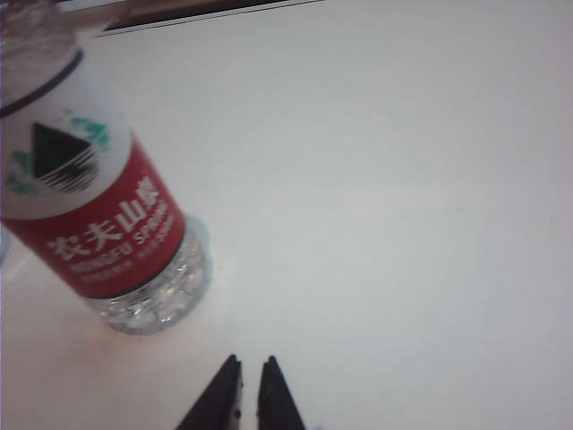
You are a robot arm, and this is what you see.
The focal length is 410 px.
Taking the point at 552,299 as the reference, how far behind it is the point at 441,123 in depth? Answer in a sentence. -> The point at 441,123 is farther by 10 cm.
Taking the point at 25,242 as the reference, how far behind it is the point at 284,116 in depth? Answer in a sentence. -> The point at 284,116 is farther by 17 cm.
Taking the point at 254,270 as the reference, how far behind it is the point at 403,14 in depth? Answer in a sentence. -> The point at 403,14 is farther by 19 cm.
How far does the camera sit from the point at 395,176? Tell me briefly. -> Approximately 25 cm.
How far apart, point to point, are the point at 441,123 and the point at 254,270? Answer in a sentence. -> The distance is about 16 cm.
